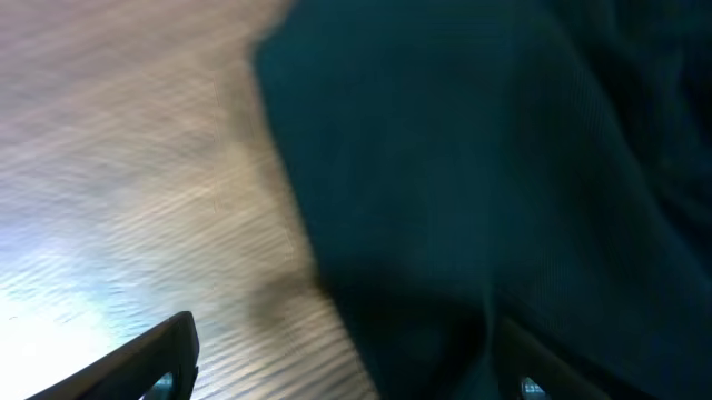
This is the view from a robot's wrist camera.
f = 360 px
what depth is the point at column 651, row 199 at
13.0 centimetres.
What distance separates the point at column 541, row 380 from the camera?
7.3 centimetres.
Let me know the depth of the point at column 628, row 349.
11.9 centimetres.
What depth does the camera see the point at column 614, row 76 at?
13.8 centimetres.
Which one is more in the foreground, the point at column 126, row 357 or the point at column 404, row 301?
The point at column 126, row 357.
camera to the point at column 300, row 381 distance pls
11.6 centimetres.
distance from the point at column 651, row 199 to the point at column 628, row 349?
5.4 centimetres.
